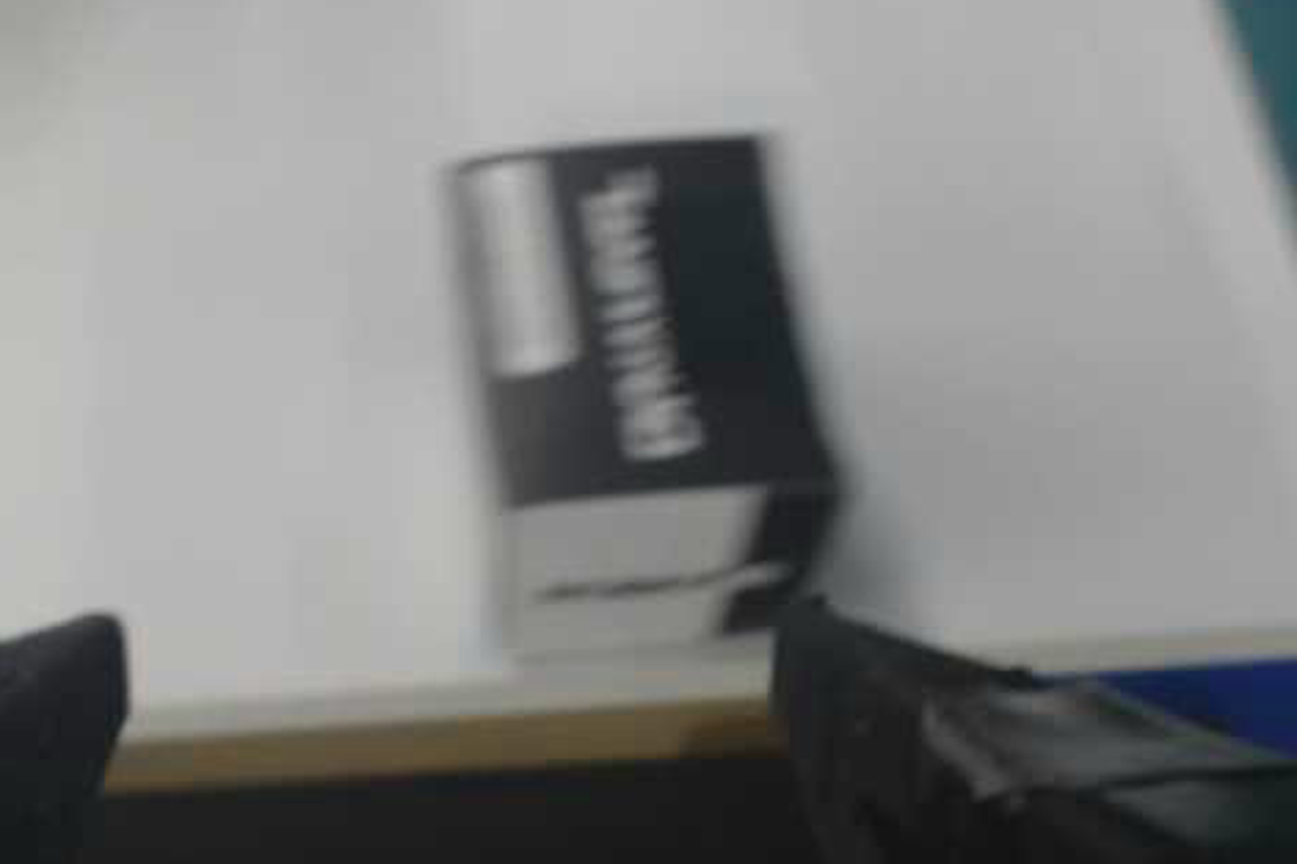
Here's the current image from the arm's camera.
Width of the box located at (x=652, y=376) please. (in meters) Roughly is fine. 0.05 m
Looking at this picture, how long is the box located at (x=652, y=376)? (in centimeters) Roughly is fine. 8 cm
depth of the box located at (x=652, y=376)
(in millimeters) 249 mm
